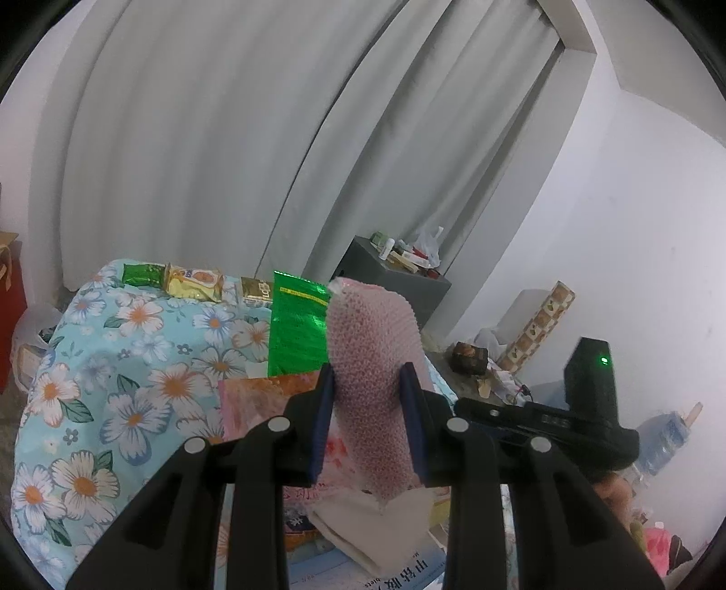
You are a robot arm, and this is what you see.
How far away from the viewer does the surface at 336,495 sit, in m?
around 0.17 m

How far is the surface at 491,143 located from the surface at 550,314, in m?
around 1.12 m

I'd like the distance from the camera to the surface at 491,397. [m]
around 1.50 m

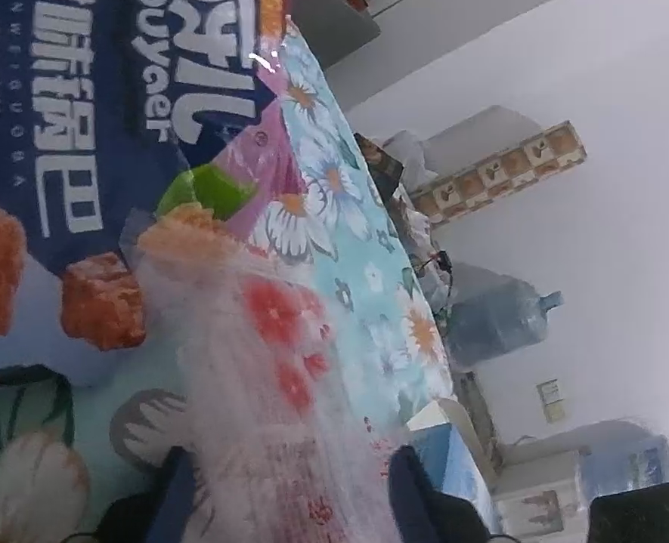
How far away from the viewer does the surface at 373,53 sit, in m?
around 1.44 m

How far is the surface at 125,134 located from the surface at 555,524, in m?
around 1.95 m

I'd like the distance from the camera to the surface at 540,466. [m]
around 1.68 m

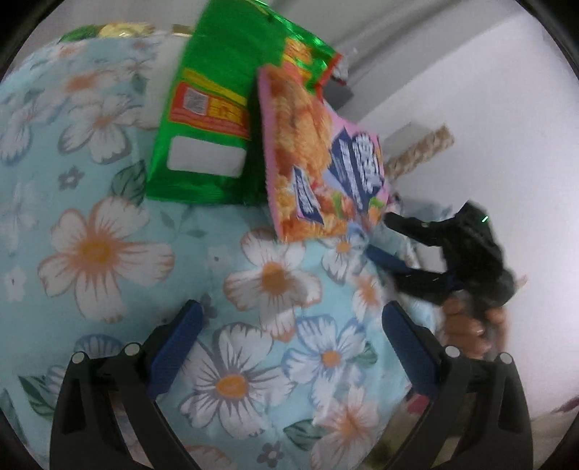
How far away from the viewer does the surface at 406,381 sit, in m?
around 0.17 m

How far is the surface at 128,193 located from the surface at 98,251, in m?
around 0.04 m

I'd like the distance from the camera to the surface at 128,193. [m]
around 0.10 m

